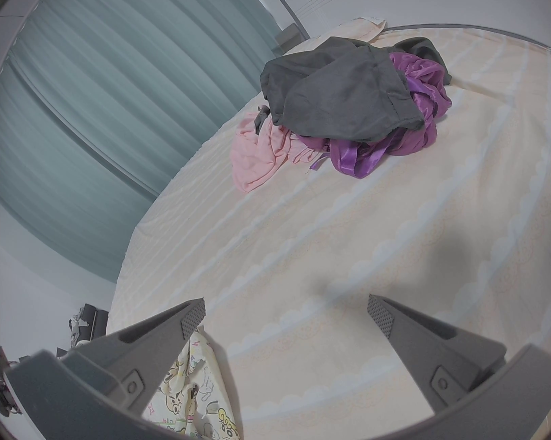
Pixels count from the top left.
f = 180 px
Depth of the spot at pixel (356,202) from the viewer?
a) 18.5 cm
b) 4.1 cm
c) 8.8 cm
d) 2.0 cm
a)
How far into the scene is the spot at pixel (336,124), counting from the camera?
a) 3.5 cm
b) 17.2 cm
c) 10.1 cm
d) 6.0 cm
b)
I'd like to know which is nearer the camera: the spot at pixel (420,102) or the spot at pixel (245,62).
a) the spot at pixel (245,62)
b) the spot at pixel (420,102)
b)
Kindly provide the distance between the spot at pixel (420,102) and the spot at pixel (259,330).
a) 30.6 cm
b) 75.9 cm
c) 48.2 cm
a)
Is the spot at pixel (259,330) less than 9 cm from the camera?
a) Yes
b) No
b)
